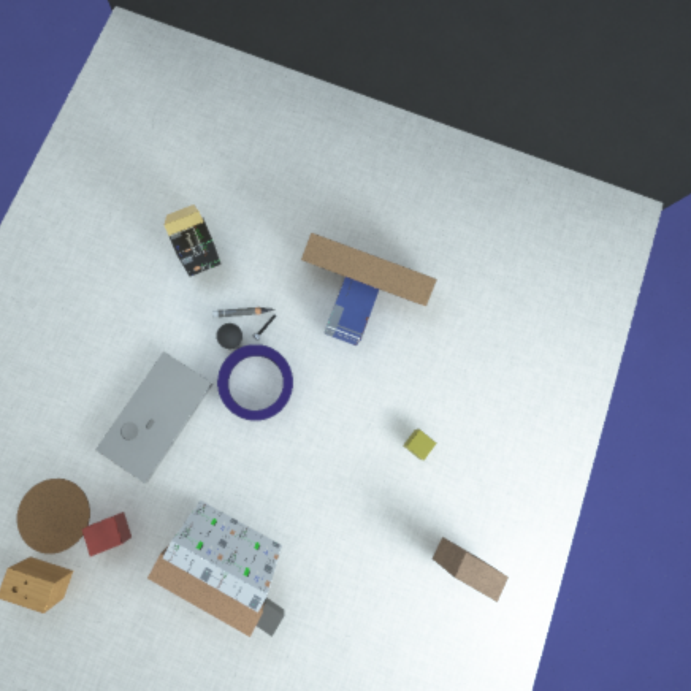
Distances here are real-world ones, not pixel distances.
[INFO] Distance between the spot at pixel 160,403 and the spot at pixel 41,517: 21 cm
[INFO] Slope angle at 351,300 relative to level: 0 degrees
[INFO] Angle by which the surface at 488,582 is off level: 0 degrees
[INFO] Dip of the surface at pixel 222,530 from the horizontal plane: 72 degrees
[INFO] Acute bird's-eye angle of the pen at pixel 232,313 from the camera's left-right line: 6 degrees
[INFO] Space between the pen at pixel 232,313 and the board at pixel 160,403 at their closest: 8 cm
